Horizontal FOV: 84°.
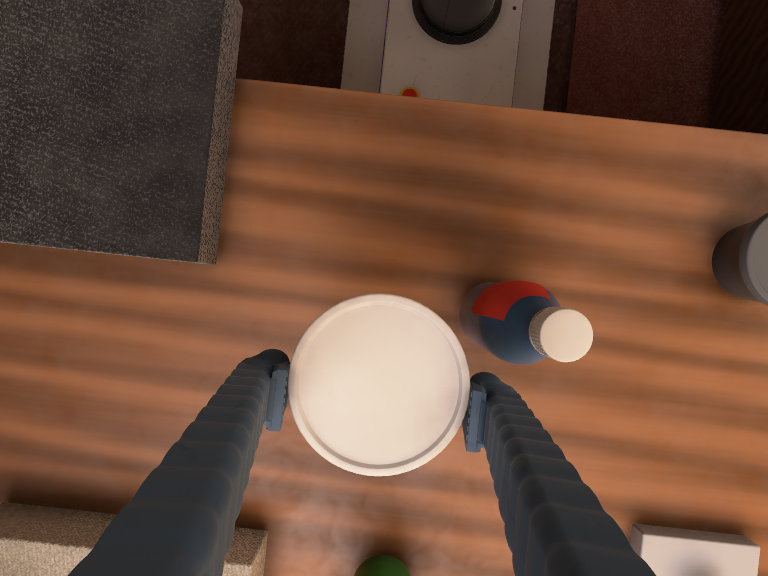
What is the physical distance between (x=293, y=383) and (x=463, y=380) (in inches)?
4.17

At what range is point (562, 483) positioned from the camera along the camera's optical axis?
137mm

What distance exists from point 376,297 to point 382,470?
0.108m

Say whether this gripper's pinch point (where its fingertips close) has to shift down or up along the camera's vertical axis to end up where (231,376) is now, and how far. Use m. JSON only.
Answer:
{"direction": "up", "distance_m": 0.026}

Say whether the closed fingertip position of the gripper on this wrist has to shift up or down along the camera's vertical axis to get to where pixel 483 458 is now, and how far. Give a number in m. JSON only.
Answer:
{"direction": "down", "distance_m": 0.097}

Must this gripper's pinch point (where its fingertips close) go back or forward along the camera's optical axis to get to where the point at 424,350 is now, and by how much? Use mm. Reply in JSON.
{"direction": "back", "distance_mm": 24}

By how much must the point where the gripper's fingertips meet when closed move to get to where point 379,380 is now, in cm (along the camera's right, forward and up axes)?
(0.2, -2.4, 1.6)

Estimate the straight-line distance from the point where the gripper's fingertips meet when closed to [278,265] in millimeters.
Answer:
197

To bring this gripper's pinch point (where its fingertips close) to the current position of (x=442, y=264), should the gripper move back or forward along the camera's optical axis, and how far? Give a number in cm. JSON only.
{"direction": "forward", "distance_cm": 13.8}

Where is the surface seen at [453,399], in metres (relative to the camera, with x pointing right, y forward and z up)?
(0.044, 0.270, -0.070)

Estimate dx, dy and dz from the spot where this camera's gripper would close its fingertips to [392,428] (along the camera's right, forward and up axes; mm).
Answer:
(10, -24, -14)

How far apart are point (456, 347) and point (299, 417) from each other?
0.107 m

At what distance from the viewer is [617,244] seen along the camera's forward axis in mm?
431

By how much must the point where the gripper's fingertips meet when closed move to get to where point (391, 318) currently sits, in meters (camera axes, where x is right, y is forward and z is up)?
(0.010, -0.024, 0.055)

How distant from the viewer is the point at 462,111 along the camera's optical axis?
0.431 meters

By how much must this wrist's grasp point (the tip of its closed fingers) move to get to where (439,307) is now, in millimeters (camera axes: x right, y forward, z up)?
(61, 138, 55)

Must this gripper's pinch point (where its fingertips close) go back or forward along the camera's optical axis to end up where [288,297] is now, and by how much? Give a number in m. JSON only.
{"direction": "forward", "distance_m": 0.139}

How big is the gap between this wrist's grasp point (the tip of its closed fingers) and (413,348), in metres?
0.050

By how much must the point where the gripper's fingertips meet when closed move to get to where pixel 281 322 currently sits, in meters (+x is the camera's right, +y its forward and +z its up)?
(-0.098, 0.139, 0.040)

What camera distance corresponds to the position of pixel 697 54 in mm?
1169
